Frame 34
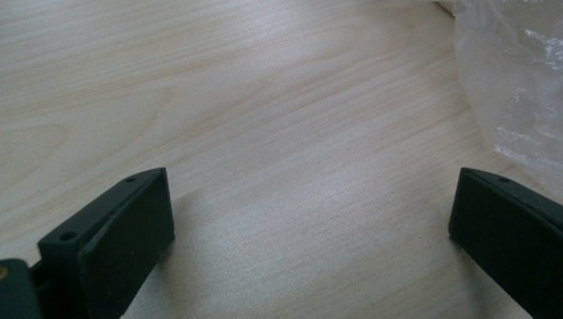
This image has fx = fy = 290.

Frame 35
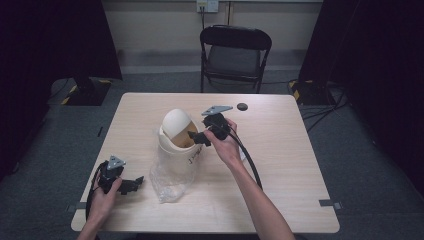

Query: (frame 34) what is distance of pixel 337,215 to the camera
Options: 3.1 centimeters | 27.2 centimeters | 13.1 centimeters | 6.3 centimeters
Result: 13.1 centimeters
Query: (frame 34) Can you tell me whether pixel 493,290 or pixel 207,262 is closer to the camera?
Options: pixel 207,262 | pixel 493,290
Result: pixel 493,290
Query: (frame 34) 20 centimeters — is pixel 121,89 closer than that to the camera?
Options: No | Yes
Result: Yes
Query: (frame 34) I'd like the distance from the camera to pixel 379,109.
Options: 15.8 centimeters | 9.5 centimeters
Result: 15.8 centimeters
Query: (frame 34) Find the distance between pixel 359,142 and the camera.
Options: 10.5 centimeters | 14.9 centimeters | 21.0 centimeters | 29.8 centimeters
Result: 14.9 centimeters
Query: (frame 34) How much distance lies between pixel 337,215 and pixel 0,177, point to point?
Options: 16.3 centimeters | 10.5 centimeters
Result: 16.3 centimeters
